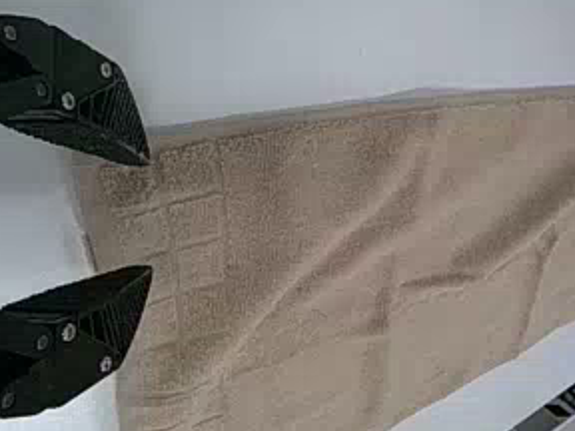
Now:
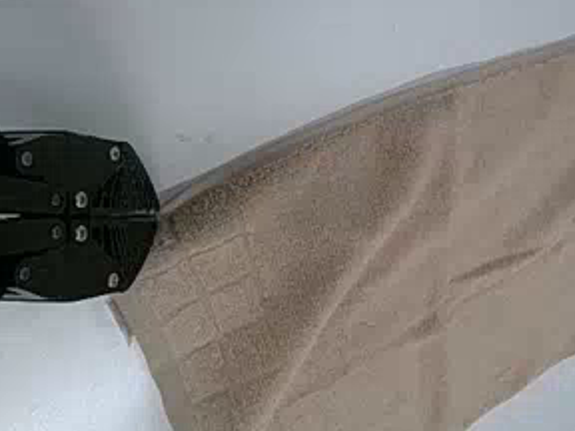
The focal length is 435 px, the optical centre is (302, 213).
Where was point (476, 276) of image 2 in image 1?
[421, 284]
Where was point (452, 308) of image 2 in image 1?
[396, 312]
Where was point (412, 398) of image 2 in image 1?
[351, 392]
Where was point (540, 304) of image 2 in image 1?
[480, 314]
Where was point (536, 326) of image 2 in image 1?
[474, 334]
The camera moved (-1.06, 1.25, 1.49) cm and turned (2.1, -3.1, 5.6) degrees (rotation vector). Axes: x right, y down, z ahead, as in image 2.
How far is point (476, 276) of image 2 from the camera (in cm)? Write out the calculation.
In image 1: (421, 284)
Lens distortion: small
Corrected for the turn = (421, 284) rotated by (-2.1, 3.1, -5.6) degrees = (455, 288)
Parallax in x = 455 − 476 = -21 px
Pixels from centre = 455 − 302 = 153 px
Depth = (focal length × move right − pixels from centre × move ahead) ÷ parallax = (435 × (-1.06) − 153 × 1.49) ÷ (-21) = (-461.1 − 227.97) ÷ (-21) = -689.07 ÷ (-21) = 32.8 cm
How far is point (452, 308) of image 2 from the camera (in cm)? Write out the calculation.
In image 1: (396, 312)
Lens distortion: small
Corrected for the turn = (396, 312) rotated by (-2.1, 3.1, -5.6) degrees = (432, 319)
Parallax in x = 432 − 452 = -20 px
Pixels from centre = 432 − 302 = 130 px
Depth = (focal length × move right − pixels from centre × move ahead) ÷ parallax = (435 × (-1.06) − 130 × 1.49) ÷ (-20) = (-461.1 − 193.7) ÷ (-20) = -654.8 ÷ (-20) = 32.7 cm
